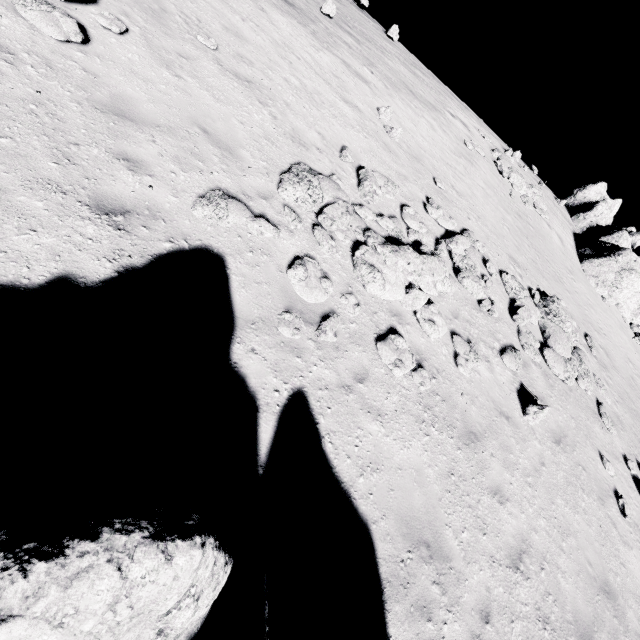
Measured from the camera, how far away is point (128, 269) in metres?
4.39

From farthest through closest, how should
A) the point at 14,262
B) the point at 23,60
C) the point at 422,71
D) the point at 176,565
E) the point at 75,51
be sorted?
the point at 422,71
the point at 75,51
the point at 23,60
the point at 14,262
the point at 176,565

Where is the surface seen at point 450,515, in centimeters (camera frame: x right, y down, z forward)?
(230, 344, 564)

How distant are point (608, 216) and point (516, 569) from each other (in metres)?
27.0

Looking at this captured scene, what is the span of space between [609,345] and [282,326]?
1841cm

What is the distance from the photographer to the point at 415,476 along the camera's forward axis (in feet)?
18.3

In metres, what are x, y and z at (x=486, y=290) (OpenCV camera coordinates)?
(5.16, -0.91, 9.91)

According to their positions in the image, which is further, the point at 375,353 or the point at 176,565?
the point at 375,353

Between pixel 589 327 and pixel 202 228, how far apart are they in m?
17.8

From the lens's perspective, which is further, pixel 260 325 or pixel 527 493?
pixel 527 493

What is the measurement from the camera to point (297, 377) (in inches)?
201

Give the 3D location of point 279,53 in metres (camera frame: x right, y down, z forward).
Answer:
(-1.30, -8.58, 10.30)

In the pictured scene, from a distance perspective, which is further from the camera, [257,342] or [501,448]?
[501,448]

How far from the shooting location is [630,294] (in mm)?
18828

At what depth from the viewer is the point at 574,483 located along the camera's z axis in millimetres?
8492

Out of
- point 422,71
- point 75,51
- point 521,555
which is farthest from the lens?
point 422,71

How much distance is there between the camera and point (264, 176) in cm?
696

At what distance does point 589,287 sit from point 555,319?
9.51 meters

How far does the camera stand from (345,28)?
50.3 feet

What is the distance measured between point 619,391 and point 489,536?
12.8 m

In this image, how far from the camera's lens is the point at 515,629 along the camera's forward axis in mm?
5301

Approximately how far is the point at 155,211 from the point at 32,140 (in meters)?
1.71

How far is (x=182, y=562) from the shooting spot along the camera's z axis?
1577 millimetres
